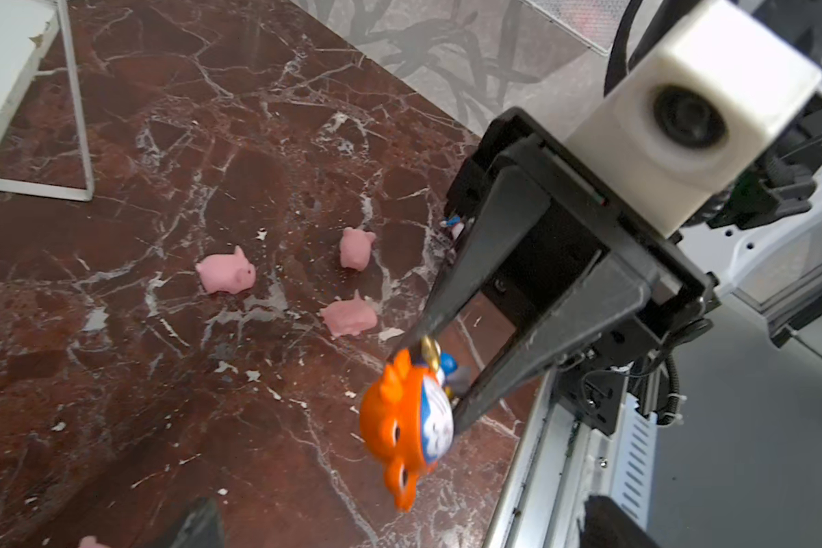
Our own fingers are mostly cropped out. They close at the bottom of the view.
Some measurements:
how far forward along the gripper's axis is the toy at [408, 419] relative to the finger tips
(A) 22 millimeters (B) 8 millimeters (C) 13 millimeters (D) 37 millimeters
(D)
